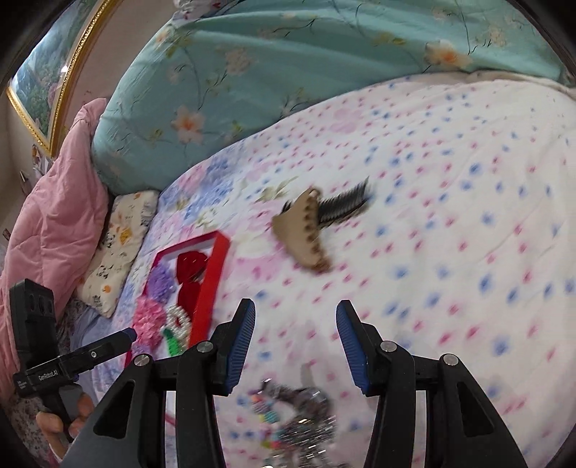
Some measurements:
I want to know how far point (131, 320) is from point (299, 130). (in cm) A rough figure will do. 55cm
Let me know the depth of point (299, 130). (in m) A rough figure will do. 0.37m
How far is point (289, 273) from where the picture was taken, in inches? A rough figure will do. 10in
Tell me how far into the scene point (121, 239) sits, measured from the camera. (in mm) 595mm
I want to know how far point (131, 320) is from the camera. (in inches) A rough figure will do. 16in
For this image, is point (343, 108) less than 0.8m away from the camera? yes
